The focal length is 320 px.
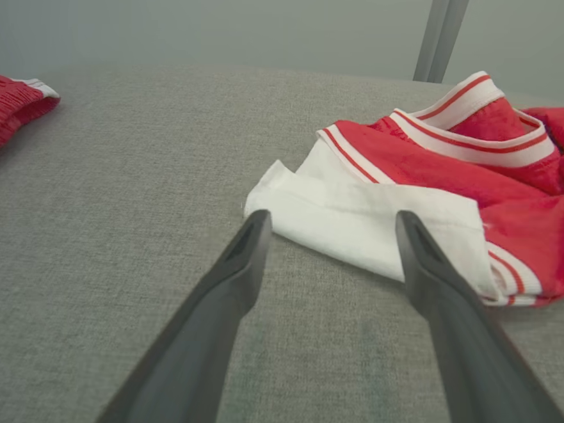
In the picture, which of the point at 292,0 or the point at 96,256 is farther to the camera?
the point at 292,0

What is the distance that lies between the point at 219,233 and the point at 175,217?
28mm

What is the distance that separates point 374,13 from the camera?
1.799ft

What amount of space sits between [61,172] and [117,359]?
136mm

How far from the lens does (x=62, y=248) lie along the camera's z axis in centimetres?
17.1

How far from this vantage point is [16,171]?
214mm

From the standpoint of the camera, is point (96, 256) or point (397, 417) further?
point (96, 256)

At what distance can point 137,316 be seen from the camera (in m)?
0.14

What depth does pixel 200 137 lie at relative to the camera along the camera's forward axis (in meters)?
0.23

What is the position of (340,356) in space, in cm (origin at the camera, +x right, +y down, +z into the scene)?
(2.4, 6.1, 13.0)

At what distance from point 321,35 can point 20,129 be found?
1.673ft

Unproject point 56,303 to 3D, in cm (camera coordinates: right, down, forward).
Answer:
(-10.0, 4.1, 15.1)

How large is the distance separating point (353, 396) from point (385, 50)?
0.64 metres

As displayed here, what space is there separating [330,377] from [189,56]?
664 millimetres

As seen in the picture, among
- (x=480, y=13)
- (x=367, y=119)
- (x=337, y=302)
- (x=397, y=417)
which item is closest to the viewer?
(x=397, y=417)

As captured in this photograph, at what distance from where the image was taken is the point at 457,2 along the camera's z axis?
20.44 inches

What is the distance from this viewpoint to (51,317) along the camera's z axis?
0.15 m

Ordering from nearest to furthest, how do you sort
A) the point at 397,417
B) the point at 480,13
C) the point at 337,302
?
the point at 397,417
the point at 337,302
the point at 480,13

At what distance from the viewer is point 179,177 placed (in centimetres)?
20.4

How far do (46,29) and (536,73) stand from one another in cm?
98.3

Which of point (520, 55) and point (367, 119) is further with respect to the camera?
point (520, 55)

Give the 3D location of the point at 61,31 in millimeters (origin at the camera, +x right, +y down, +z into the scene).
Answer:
(-415, -339, 617)

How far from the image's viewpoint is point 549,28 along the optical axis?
0.52 meters
